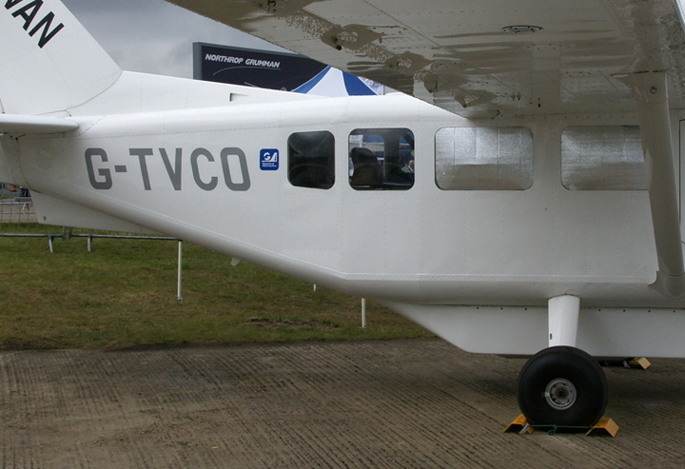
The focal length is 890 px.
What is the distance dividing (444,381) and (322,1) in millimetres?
4553

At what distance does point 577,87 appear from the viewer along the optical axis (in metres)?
5.61

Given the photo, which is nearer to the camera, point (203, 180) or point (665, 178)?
point (665, 178)

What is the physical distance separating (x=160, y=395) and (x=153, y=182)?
67.2 inches

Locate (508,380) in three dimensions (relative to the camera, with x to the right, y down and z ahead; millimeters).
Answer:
(1435, 1251, 7612)

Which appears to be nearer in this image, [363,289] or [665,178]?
[665,178]

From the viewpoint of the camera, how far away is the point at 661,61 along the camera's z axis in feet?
15.0

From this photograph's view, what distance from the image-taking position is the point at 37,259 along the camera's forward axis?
1449 cm

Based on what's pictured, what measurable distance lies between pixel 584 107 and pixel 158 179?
3.49 m

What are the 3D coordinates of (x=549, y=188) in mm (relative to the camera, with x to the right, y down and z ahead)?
(1520, -335, 6406)

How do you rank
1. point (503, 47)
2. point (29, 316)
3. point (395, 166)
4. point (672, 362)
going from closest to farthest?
point (503, 47), point (395, 166), point (672, 362), point (29, 316)

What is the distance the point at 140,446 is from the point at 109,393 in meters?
1.60

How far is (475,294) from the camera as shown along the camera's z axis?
668 cm

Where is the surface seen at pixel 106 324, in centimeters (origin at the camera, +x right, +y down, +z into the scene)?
(-257, 99, 1032)

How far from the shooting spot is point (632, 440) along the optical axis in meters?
5.60

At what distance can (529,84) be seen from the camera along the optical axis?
5605 mm

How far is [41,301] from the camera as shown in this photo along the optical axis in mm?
11516

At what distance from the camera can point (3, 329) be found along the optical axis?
9.96 m

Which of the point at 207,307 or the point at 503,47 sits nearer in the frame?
the point at 503,47

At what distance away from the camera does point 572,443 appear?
557 cm

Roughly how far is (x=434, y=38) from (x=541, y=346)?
313 centimetres

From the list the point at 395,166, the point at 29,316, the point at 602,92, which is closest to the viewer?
the point at 602,92

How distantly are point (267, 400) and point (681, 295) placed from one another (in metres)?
3.18
